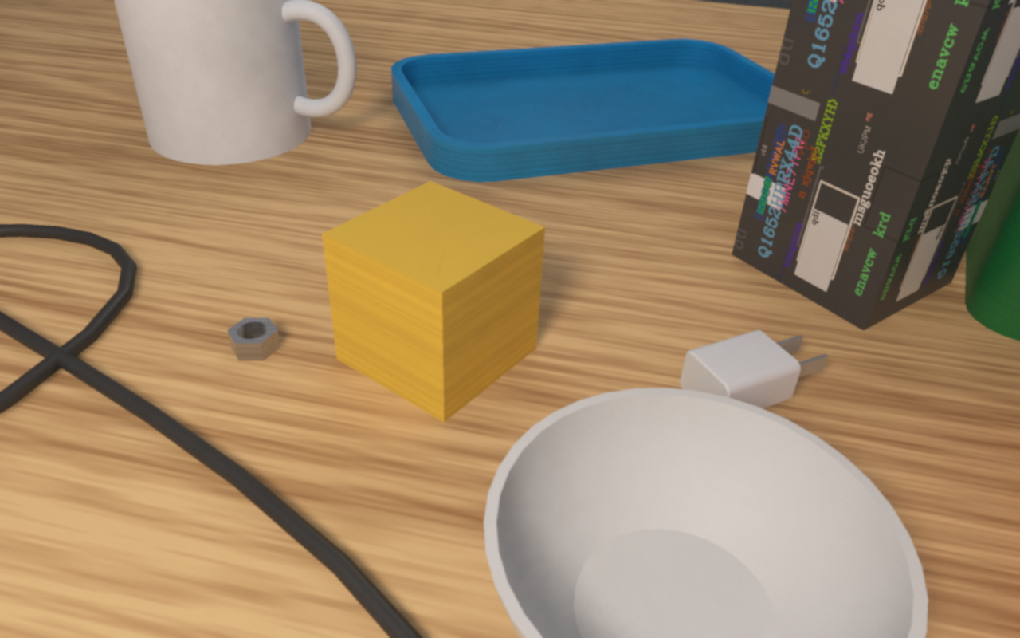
- est. distance the spot at pixel (867,211) to the nut near (253,339) (mm): 239
- deeper of the block near (434,295) and the nut near (253,339): nut
- further back: the tray near (580,105) or the plug near (748,368): tray
- depth reading for the spot at pixel (653,447) (mm): 232
